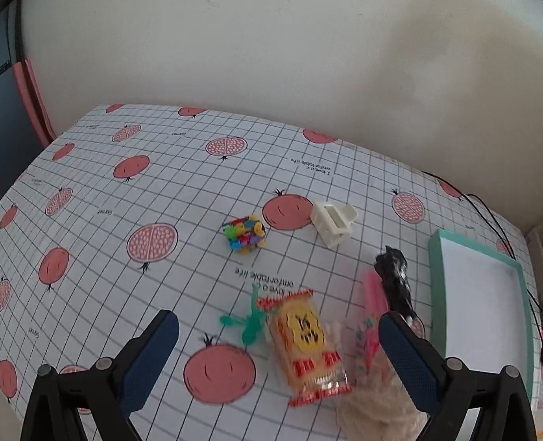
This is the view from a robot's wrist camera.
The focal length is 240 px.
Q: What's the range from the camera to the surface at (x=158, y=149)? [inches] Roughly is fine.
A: 16 inches
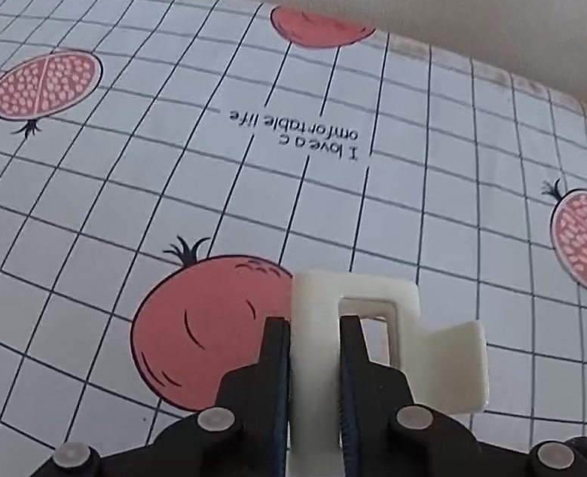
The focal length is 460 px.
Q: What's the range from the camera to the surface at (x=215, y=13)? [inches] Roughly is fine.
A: 11 inches
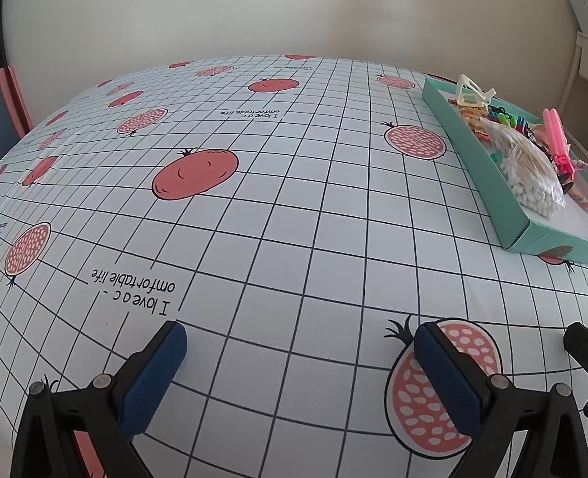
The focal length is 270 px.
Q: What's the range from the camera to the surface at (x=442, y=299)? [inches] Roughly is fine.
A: 5 inches
